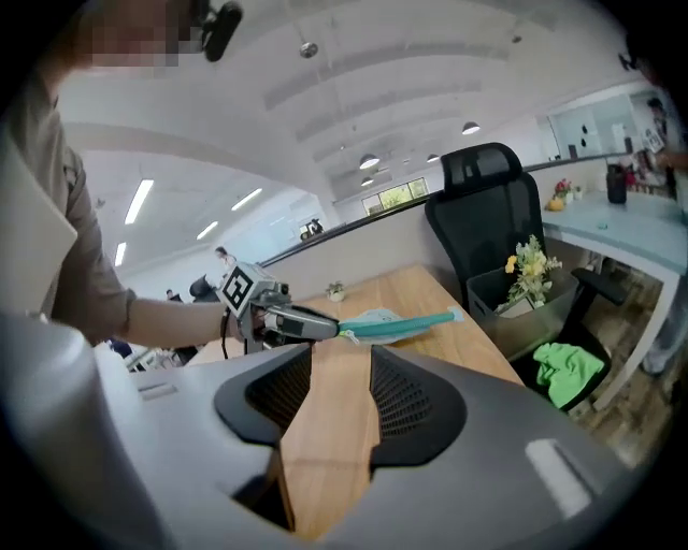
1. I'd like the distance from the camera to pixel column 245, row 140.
I'd estimate 1.54 metres.
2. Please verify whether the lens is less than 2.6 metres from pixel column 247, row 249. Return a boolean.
false
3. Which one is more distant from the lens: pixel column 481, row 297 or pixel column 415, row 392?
That would be pixel column 481, row 297.
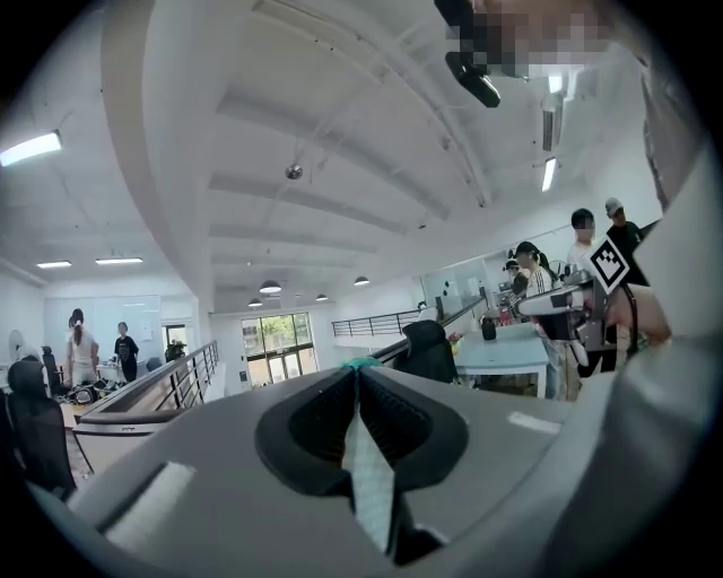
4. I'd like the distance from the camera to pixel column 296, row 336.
I'd estimate 6.79 metres.
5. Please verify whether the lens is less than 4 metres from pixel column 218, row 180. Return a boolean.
true
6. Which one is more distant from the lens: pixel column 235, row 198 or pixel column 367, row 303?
That would be pixel column 367, row 303.
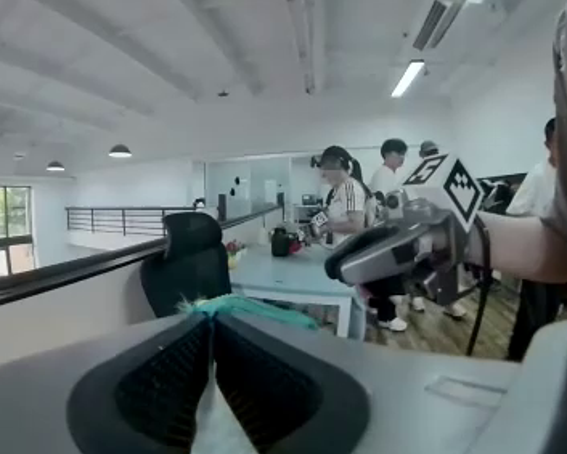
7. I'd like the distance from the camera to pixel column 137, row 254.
I'd estimate 0.79 metres.
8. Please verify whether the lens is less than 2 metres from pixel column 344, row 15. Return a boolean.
false
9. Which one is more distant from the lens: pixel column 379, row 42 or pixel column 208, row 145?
That would be pixel column 208, row 145.
